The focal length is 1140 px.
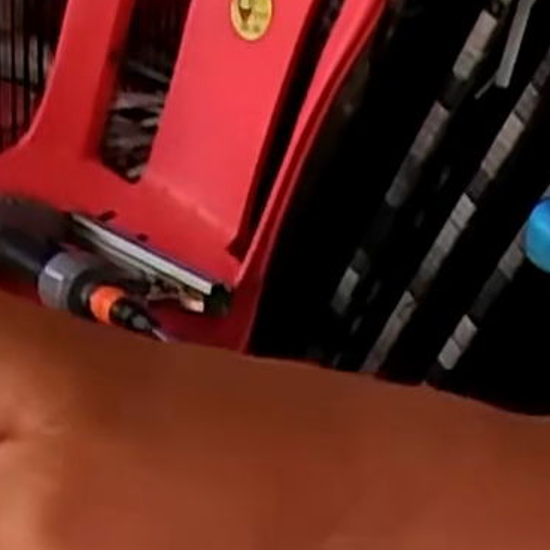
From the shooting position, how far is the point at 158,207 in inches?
44.77

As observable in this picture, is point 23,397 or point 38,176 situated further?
point 38,176

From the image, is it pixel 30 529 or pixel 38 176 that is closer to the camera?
pixel 30 529

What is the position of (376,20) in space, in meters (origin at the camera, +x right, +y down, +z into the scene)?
(0.082, -0.207, 0.943)

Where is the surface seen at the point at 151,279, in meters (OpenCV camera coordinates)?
(-0.098, 0.004, 0.901)

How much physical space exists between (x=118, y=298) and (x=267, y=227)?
0.498ft

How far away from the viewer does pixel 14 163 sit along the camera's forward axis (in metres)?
1.151

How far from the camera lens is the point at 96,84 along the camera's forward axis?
44.86 inches

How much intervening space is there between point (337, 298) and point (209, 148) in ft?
0.740

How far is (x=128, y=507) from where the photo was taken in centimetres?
18.7

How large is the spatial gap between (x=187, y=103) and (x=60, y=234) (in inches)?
9.11

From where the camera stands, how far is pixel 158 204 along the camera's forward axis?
3.736 feet

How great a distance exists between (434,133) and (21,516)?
2.599 ft

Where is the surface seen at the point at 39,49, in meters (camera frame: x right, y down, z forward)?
(-0.408, -0.388, 1.989)

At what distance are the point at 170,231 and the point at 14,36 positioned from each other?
3.091 ft

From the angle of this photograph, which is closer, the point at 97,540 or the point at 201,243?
the point at 97,540

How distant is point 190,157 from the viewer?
120.6 cm

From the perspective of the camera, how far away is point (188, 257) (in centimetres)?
108.6

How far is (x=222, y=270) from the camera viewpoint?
104.7cm

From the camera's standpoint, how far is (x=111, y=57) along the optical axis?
3.696 feet

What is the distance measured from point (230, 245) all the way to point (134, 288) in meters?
0.168
